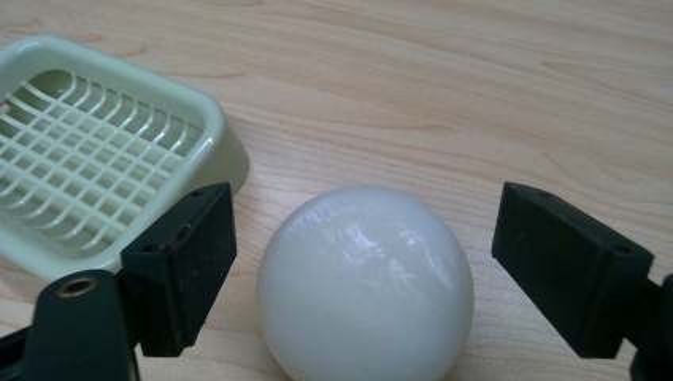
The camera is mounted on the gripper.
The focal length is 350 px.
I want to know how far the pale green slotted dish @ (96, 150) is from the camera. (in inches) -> 5.8 inches.
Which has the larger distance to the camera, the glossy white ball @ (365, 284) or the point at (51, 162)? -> The point at (51, 162).
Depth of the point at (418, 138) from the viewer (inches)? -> 6.6 inches.
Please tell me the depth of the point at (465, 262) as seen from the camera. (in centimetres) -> 10.4 centimetres.
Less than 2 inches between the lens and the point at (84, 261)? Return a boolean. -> False
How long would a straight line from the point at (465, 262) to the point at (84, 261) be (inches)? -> 4.7 inches.
